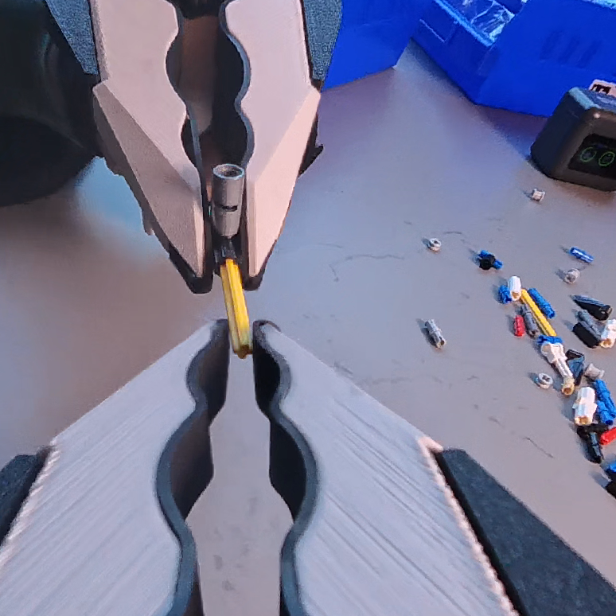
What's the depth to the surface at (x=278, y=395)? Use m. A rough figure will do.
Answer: ~0.11 m
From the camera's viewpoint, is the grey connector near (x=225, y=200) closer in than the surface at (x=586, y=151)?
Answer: yes
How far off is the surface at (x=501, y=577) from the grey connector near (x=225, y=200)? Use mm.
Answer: ~112 mm
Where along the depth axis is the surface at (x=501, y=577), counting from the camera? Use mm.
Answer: ~75 mm
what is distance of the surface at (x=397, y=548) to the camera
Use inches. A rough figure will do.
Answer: ~3 in
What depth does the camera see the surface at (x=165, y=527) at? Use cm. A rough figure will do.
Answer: ~8 cm
